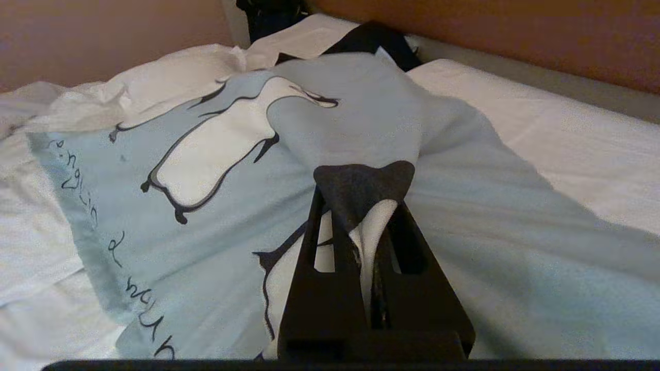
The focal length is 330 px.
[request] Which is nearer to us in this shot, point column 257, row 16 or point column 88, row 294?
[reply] Point column 88, row 294.
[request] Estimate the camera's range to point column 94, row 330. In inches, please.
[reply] 23.9 in.
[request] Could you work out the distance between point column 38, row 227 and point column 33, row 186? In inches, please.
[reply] 4.6 in.
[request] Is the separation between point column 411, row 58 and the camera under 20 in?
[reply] No.
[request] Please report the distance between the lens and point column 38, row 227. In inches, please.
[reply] 28.9 in.
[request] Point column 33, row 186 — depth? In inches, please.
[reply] 30.8 in.
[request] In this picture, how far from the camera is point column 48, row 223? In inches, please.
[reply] 29.1 in.
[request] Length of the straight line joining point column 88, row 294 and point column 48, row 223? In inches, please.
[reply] 7.8 in.
